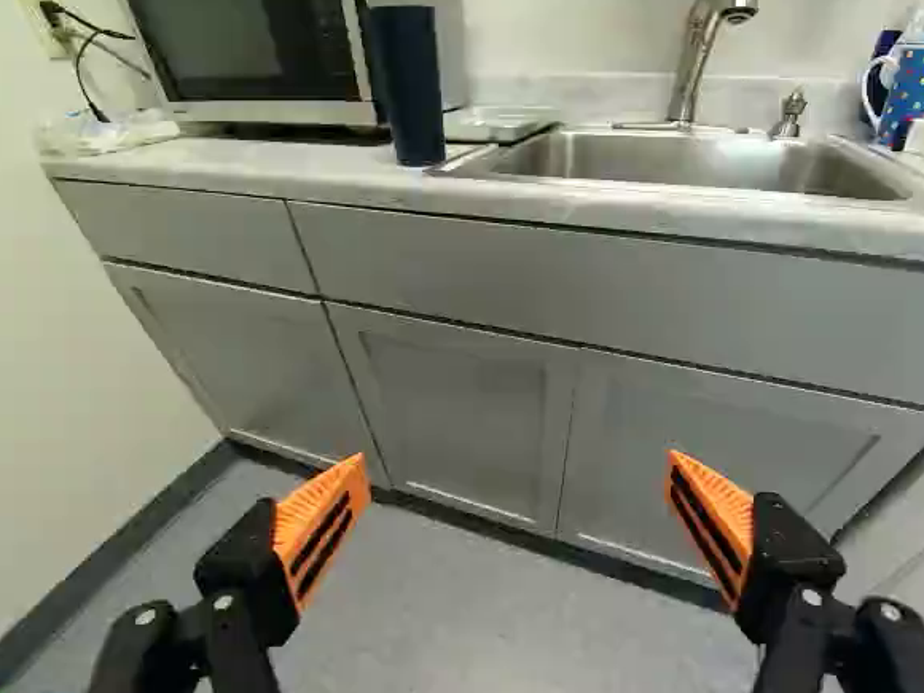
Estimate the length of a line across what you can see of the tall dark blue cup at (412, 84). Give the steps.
Physical span: about 7.7 cm
Edges: (380, 88), (439, 82)
Apparent span = sqrt((439 - 380)^2 + (88 - 82)^2) = 59 px
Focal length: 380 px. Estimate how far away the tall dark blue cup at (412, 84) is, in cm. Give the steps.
Distance = focal length * physical span / apparent span = 380 * 7.7 / 59 = 49.6 cm
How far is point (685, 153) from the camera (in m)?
0.746
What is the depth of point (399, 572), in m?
0.920
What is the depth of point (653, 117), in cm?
83.1
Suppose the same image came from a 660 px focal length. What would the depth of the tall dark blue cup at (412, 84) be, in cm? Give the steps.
Distance = focal length * physical span / apparent span = 660 * 7.7 / 59 = 86.1 cm
